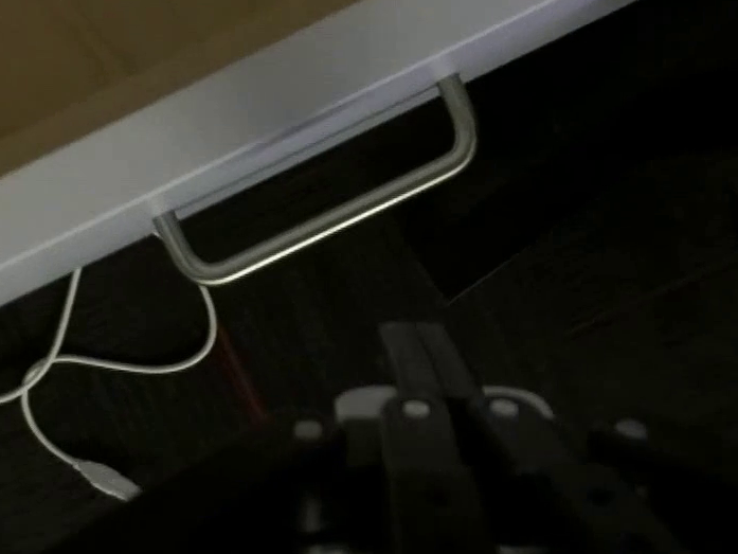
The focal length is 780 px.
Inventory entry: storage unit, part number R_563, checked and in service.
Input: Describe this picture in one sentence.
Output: A gripper points toward a white-edged drawer with a metal bar handle, with a pale cable lying on the dark surface below.
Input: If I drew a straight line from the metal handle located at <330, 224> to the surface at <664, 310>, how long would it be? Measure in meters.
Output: Around 0.883 metres
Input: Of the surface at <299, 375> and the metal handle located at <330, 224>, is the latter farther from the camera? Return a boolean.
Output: False
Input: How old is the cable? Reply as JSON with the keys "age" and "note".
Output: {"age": null, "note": "The photo can't show how old the cable is."}
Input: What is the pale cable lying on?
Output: A dark surface
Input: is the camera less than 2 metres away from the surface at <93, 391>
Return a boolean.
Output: True
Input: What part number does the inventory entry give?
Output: R_563
